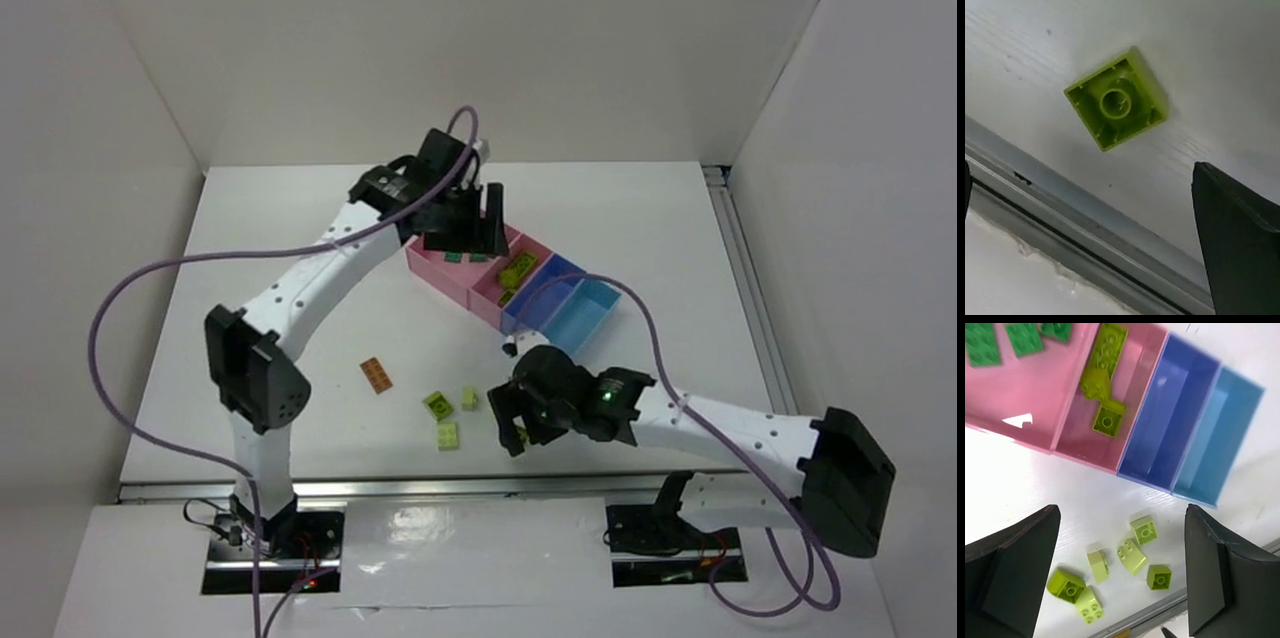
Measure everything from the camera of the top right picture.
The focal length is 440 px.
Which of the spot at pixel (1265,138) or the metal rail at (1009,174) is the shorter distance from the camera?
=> spot at pixel (1265,138)
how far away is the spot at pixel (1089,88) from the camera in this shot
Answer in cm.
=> 18.4
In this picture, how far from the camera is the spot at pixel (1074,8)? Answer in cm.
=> 18.5
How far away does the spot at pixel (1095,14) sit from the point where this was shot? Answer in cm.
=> 18.5
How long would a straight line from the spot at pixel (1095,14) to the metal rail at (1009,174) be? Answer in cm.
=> 9.7
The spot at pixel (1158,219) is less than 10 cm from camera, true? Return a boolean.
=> false
